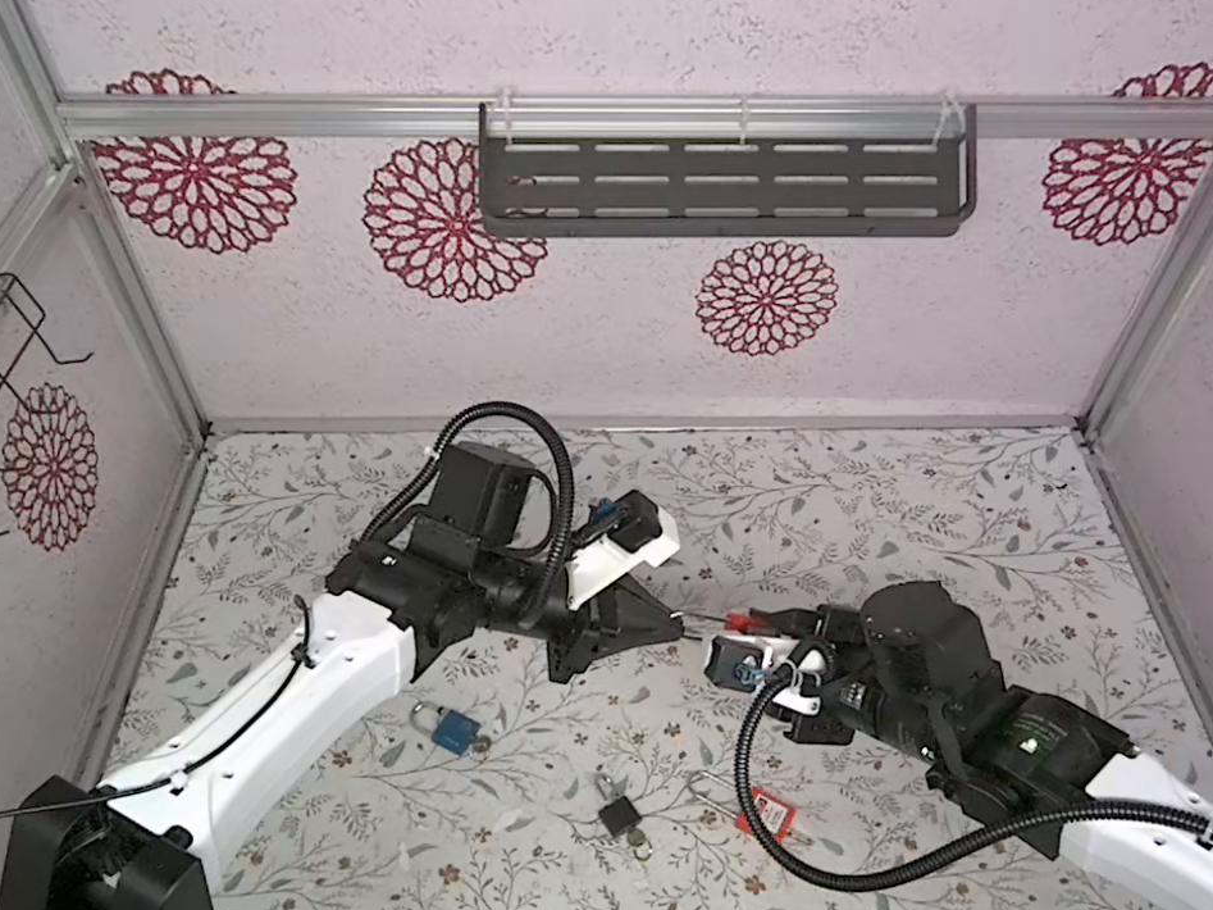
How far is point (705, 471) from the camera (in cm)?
119.2
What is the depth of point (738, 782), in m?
0.622
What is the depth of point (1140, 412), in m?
1.216
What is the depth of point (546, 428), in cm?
62.1
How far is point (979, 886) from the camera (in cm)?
87.1
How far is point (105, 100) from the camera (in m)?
0.931
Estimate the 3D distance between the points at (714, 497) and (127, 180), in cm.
73.6
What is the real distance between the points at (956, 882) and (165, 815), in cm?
70.9
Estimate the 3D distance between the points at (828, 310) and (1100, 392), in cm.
38.8
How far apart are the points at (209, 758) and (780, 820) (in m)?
0.576
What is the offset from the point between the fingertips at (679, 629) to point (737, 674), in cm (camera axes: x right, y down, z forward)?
3.0, 1.7, -10.9
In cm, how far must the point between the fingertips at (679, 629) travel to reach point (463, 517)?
21.0
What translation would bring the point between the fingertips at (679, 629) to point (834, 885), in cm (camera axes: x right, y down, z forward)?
8.3, 13.8, -15.9
